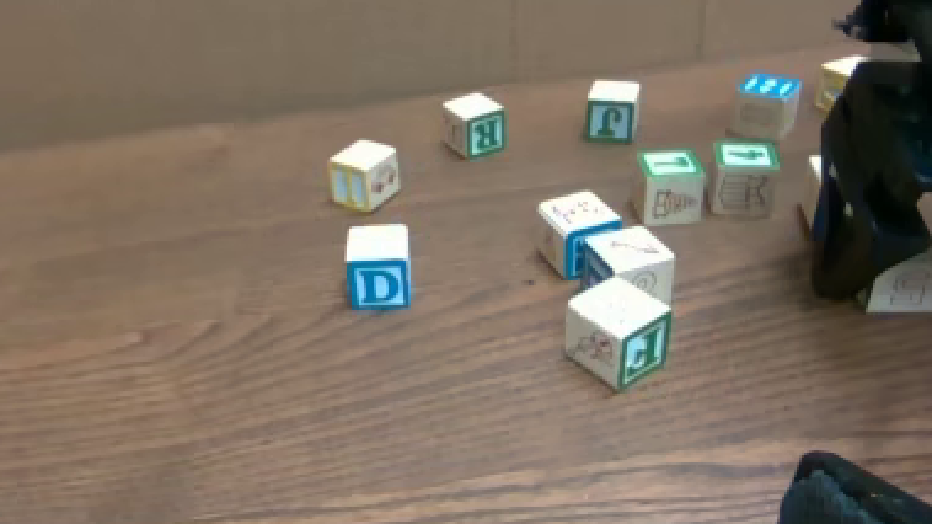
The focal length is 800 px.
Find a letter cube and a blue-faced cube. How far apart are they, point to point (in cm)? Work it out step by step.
Letter cube: at (616, 318), depth ≈ 32.5 cm
Blue-faced cube: at (579, 215), depth ≈ 39.4 cm
Gap in the image plane ≈ 4.2 cm
Depth gap = 39.4 - 32.5 = 6.9 cm
Distance = √(gap in the image plane² + depth gap²) = √(4.2² + 6.9²) = 8.1 cm
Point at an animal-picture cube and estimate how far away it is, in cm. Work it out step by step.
Position in the image: (365, 166)
Edges: (330, 175), (399, 175)
Apparent size = 399 - 330 = 69 px
Real size ≈ 4.1 cm
Distance = focal length × real size / apparent size = 800 × 4.1 / 69 = 47.5 cm
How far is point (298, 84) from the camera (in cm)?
63.1
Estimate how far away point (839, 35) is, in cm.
62.5
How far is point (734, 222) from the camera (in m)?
0.420
